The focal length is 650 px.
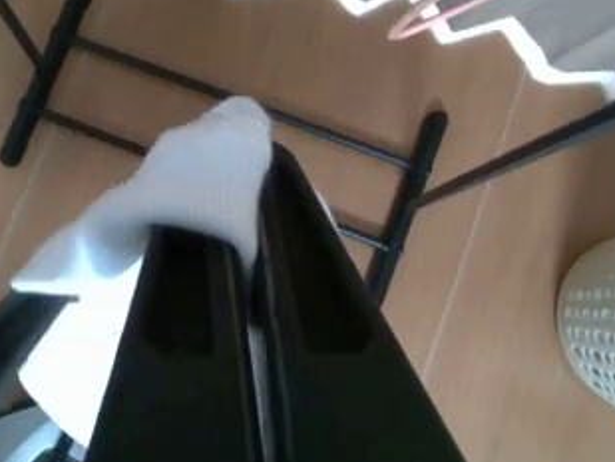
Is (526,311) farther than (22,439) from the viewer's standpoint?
Yes

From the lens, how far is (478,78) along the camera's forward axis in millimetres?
1330

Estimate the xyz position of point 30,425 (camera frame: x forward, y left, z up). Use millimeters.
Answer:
(913, 405, -288)

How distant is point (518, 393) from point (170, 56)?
90.8cm

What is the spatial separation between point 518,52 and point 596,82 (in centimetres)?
15.8

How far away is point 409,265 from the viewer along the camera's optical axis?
1.27 m

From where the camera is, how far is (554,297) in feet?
4.30

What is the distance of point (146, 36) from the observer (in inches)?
49.08

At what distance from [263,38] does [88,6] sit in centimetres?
36.5

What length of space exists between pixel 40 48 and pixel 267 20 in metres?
0.47

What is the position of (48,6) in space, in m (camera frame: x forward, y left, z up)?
(1.224, 0.527, 0.459)

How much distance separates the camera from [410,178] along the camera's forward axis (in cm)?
126.6

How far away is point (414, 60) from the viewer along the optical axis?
4.318 ft

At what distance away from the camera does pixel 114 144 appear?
1.21 meters

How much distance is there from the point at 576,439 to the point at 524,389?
12.1cm

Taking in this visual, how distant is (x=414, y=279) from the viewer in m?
1.27

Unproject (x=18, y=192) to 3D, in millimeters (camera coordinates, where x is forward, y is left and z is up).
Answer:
(1183, 562, 73)

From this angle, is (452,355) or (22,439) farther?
(452,355)

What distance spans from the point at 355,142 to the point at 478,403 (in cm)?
52.4

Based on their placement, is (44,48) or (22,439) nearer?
(22,439)

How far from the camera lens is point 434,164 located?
1.30 meters
